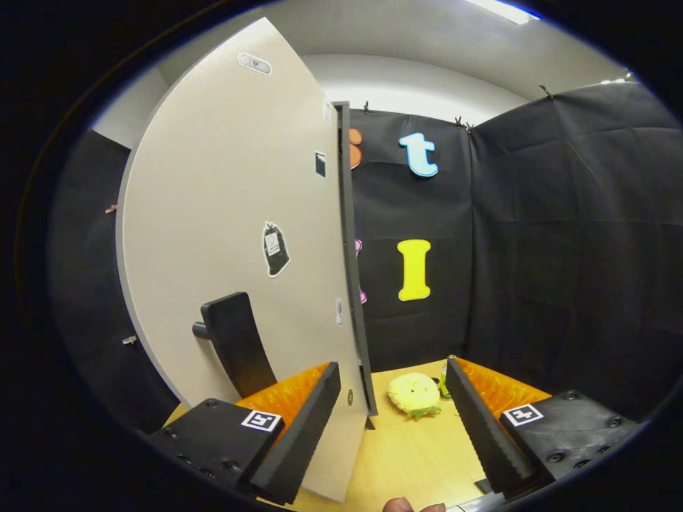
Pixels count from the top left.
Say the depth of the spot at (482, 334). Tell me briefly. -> Estimated at 40.4 inches.
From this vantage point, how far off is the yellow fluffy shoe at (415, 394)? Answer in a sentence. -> The yellow fluffy shoe at (415, 394) sits about 21.9 inches away.
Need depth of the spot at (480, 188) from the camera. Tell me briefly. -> Somewhere near 39.1 inches.
